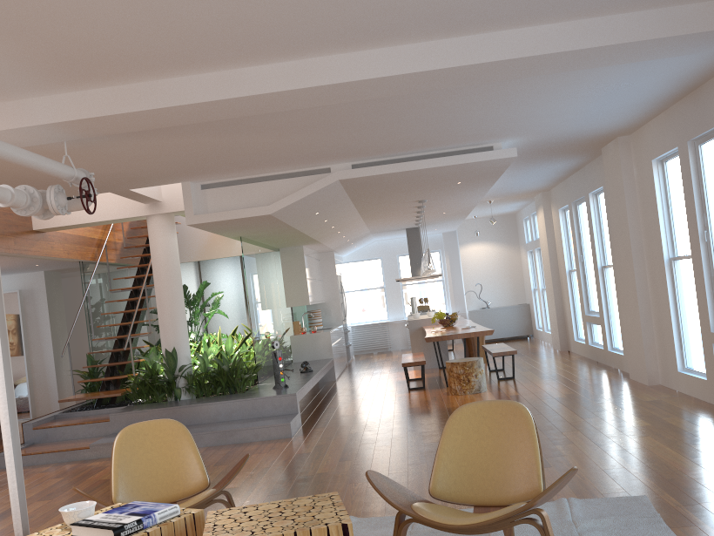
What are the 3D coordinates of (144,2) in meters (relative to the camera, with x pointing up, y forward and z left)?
(1.23, 3.59, 0.98)

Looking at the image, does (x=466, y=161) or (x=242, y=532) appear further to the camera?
(x=466, y=161)

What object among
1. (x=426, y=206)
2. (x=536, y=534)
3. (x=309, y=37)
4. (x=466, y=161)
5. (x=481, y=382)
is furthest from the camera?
(x=426, y=206)

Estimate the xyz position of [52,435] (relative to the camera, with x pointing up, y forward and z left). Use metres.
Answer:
(-1.85, 8.47, 3.37)

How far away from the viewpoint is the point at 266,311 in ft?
35.7

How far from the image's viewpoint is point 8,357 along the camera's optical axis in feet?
16.8

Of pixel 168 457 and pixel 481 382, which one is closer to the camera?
pixel 168 457

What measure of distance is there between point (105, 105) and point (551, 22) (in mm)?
2739

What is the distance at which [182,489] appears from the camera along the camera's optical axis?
4.42m

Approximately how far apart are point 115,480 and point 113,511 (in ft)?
3.91

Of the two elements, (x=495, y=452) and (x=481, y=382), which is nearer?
(x=495, y=452)

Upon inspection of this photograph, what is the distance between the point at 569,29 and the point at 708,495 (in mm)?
2788

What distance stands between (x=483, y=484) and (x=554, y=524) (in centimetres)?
70

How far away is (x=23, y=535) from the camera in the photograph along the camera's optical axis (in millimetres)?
5082

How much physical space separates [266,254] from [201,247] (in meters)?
2.32

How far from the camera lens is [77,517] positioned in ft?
10.3

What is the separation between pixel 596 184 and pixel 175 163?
5638 millimetres

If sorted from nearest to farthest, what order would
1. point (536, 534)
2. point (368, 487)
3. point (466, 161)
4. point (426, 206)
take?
1. point (536, 534)
2. point (368, 487)
3. point (466, 161)
4. point (426, 206)

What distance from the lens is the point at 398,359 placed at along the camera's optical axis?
1515cm

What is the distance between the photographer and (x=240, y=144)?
6.46 m

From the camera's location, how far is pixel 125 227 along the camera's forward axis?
1233 cm

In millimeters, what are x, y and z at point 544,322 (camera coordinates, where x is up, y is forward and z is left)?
(-1056, 15088, -3662)

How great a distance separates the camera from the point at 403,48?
468 centimetres
